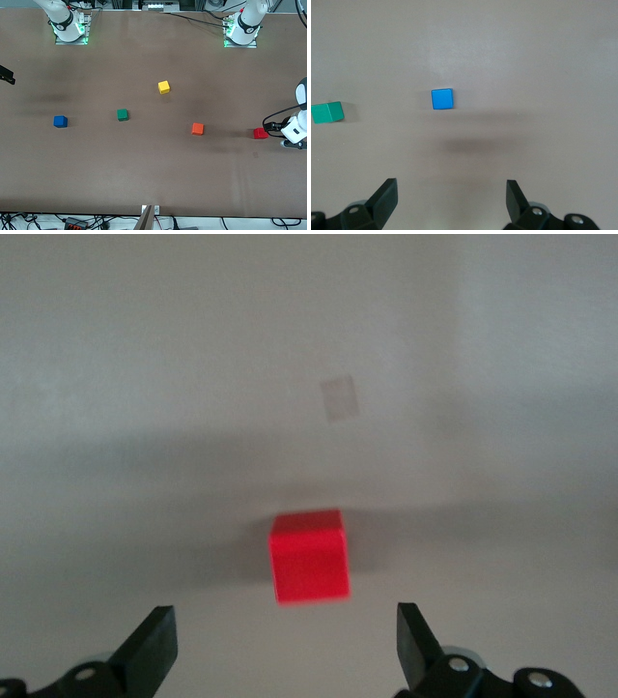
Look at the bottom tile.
Can I get the width of the red block at (309, 555)?
=> about 50 mm
